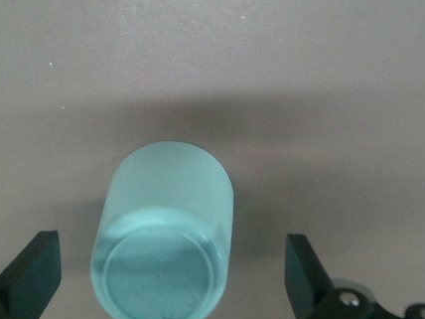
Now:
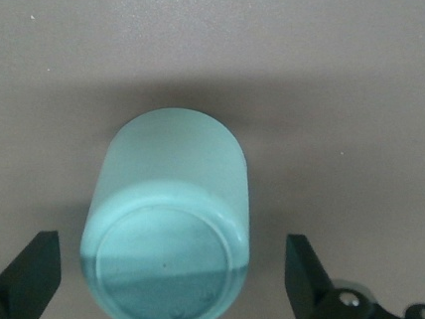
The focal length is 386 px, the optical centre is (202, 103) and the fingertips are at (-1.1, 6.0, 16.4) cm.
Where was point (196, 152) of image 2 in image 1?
[187, 182]
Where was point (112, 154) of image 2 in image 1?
[118, 179]
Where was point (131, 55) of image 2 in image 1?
[134, 93]
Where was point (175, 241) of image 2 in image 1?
[168, 257]
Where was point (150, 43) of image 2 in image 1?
[150, 85]
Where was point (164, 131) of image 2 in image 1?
[162, 162]
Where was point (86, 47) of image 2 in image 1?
[96, 88]
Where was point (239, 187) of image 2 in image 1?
[223, 212]
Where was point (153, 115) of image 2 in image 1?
[153, 145]
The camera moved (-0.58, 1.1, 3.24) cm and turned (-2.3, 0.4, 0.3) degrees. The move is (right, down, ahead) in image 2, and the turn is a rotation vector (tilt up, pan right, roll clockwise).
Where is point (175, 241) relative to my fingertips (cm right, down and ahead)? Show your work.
Same point in image 1: (168, 257)
Lens distortion: small
Without the rotation = (168, 257) rotated by (2.3, -0.4, -0.3) degrees = (167, 240)
Disparity in x = 167 - 175 = -8 px, too small to triangulate
Depth: about 12.1 cm
Right of the camera = (x - centre x) * depth / focal length = (175 - 202) * 12.1 / 386 = -0.8 cm
Down from the camera = (y - centre y) * depth / focal length = (241 - 103) * 12.1 / 386 = 4.3 cm
Offset = (right, down, depth) - fingertips = (-0.8, 4.3, 12.1) - (-1.1, 6.0, 16.4) = (0.3, -1.7, -4.3) cm
Between the fingers? no
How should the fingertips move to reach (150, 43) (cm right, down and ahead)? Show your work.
Same point in image 1: (150, 85)
Lens distortion: small
Without the rotation = (150, 85) rotated by (2.3, -0.4, -0.3) degrees = (147, 70)
Disparity in y = 70 - 43 = 27 px
Pixels from centre = 70 - 103 = -33 px
Depth = (focal length * move down - pixels from centre * move ahead) / disparity = (386 * 1.1 - (-33) * 3.24) / 27 = (424.6 - (-106.92)) / 27 = 531.52 / 27 = 19.7 cm
Right of the camera = (x - centre x) * depth / focal length = (150 - 202) * 19.7 / 386 = -2.7 cm
Down from the camera = (y - centre y) * depth / focal length = (43 - 103) * 19.7 / 386 = -3.1 cm
Offset = (right, down, depth) - fingertips = (-2.7, -3.1, 19.7) - (-1.1, 6.0, 16.4) = (-1.6, -9.1, 3.3) cm
Between the fingers? no
